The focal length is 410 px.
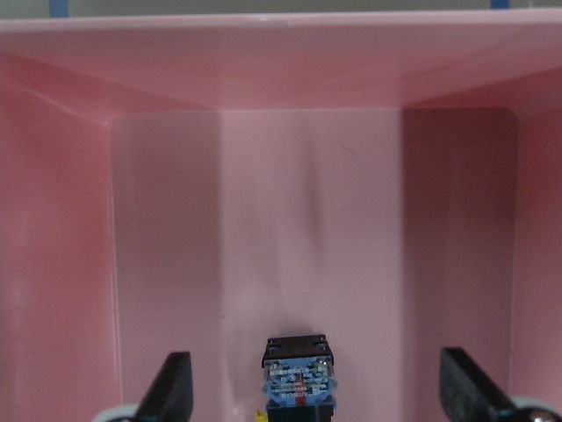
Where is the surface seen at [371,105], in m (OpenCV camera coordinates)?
(0.046, -0.055, 0.210)

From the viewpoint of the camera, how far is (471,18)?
116mm

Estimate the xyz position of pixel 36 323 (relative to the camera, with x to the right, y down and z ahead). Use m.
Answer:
(-0.099, 0.044, 0.163)

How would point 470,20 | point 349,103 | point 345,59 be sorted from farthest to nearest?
1. point 349,103
2. point 345,59
3. point 470,20

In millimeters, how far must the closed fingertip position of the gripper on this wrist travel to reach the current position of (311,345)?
50

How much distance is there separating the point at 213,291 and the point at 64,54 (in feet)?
0.443

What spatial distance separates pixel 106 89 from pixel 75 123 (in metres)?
0.031

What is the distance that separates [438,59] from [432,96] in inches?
2.05

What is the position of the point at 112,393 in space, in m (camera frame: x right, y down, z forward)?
(-0.094, 0.101, 0.227)

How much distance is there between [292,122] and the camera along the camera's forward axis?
0.216 m

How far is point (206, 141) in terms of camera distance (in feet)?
0.712

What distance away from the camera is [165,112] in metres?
0.217

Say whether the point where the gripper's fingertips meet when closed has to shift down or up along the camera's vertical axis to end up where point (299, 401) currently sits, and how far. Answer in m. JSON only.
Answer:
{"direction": "down", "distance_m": 0.033}

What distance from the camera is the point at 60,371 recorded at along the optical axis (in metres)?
0.180

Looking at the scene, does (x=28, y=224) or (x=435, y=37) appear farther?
(x=28, y=224)

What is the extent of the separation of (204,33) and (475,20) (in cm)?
7.9

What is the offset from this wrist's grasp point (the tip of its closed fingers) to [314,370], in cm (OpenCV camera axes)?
(0.4, 1.9, 3.7)

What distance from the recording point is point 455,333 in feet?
0.734

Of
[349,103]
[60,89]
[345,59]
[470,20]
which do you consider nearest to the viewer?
[470,20]

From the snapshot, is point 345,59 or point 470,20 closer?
point 470,20

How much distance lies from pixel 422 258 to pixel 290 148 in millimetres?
93

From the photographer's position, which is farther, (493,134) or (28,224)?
(493,134)

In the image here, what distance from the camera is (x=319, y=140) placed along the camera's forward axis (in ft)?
0.710

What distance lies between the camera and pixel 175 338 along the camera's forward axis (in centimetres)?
22.5

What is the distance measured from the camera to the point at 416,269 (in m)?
0.221

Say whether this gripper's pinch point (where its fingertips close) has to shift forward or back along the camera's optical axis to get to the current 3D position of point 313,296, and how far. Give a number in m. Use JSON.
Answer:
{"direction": "forward", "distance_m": 0.063}

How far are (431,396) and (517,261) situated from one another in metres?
0.088
